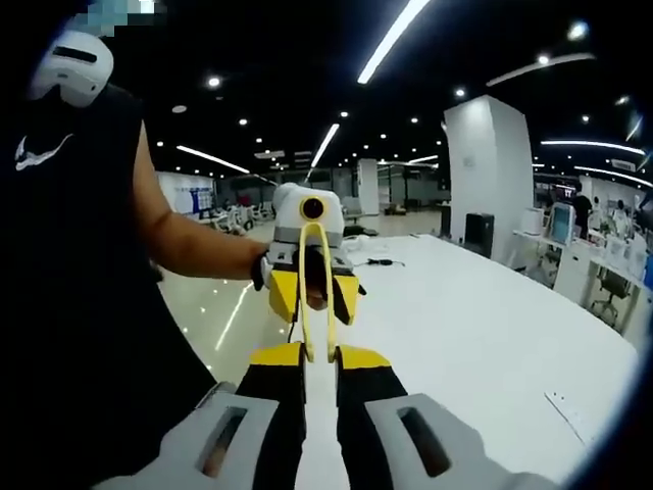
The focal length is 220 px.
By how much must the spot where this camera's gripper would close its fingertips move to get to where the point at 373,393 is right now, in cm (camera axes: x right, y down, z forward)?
(0.7, -0.4, -6.4)

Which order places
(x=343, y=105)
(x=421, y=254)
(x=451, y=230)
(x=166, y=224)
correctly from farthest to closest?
1. (x=343, y=105)
2. (x=451, y=230)
3. (x=421, y=254)
4. (x=166, y=224)

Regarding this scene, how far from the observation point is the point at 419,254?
1.286 meters

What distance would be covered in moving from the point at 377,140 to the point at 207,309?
5.363m

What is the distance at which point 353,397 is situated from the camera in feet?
0.205

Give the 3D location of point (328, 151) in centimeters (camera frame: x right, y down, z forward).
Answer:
(16.3, -275.6, 565.3)

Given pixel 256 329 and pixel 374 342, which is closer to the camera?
pixel 374 342

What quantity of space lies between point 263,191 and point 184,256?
243.17 inches

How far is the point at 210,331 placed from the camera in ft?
6.891

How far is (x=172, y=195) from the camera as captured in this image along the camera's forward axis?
473.8cm

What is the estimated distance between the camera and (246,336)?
2.047 meters

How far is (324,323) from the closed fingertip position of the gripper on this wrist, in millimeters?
580

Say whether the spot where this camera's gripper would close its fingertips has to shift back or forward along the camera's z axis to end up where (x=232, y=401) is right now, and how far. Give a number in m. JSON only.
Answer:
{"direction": "back", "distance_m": 0.073}

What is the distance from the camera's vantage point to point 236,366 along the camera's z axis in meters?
1.597

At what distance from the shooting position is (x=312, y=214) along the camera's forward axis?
231 millimetres

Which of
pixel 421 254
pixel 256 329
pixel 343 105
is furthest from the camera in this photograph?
pixel 343 105

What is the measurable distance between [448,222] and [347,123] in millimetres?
2836

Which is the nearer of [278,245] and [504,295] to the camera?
[278,245]

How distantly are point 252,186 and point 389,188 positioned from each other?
3.979m

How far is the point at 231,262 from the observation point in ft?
1.047

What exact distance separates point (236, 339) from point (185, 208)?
4.858 meters

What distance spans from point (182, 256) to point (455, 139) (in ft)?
11.647

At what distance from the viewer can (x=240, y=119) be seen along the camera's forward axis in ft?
11.240

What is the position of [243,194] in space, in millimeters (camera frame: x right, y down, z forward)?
(-2366, -1647, 6036)

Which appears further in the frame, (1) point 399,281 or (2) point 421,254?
(2) point 421,254

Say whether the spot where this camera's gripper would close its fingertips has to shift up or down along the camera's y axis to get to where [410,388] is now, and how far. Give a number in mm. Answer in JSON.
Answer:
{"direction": "down", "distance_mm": 255}

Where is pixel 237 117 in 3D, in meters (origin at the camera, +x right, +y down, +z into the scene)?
(-1.621, -2.509, 3.334)
